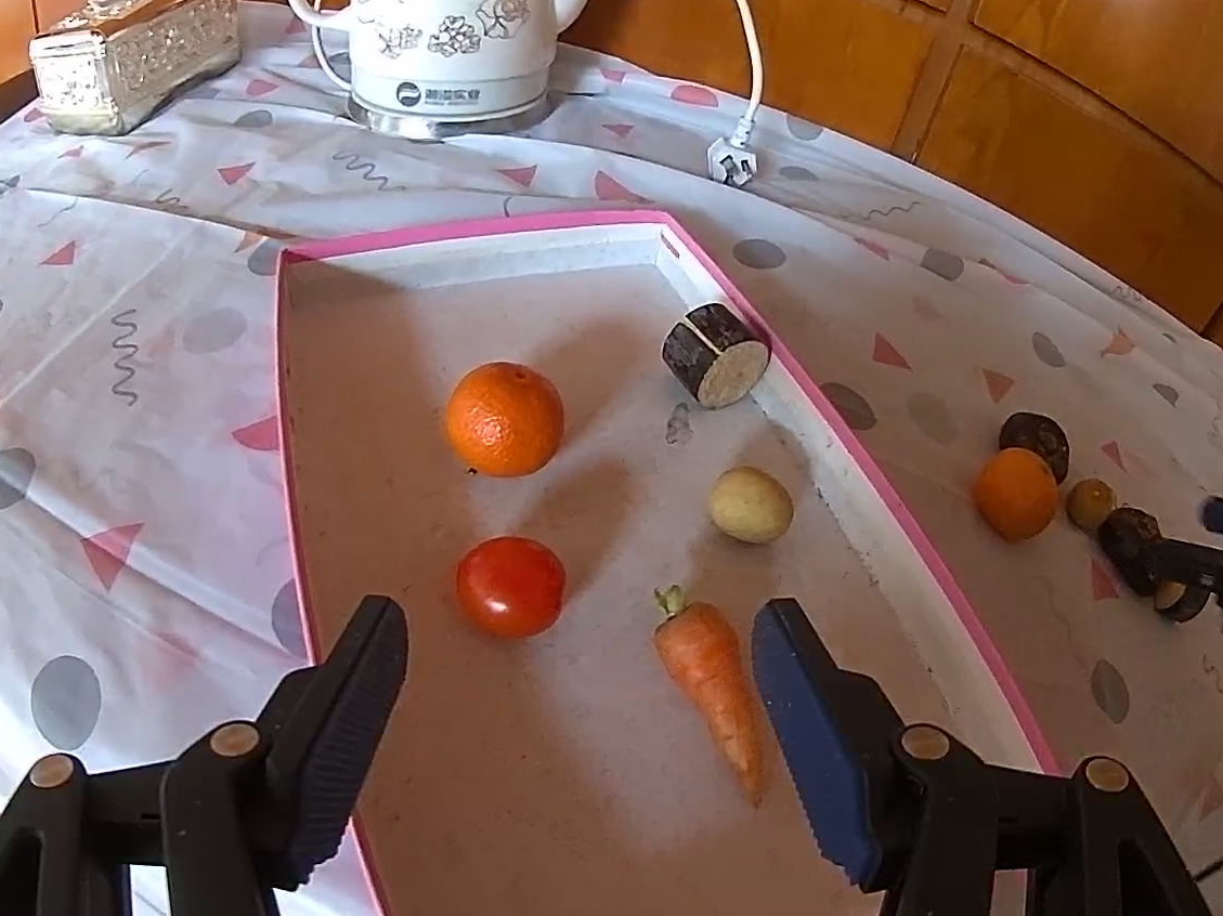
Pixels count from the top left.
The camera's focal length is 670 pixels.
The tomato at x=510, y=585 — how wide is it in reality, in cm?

3.0 cm

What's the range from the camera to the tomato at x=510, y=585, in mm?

174 mm

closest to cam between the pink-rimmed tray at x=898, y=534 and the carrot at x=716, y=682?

the carrot

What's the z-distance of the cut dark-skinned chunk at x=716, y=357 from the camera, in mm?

239 mm

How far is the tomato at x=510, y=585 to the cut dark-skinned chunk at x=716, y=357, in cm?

11.7 cm

